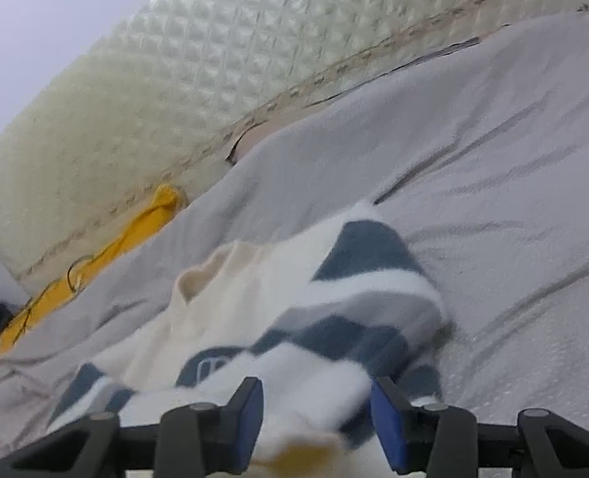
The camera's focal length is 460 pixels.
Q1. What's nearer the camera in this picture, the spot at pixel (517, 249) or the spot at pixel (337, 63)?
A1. the spot at pixel (517, 249)

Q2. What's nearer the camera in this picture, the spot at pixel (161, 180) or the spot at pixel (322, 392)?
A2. the spot at pixel (322, 392)

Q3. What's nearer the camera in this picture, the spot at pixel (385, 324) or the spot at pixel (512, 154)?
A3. the spot at pixel (385, 324)

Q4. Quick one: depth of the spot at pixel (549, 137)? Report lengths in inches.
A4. 19.4 inches

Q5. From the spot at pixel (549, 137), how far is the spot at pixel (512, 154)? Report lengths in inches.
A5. 2.2 inches

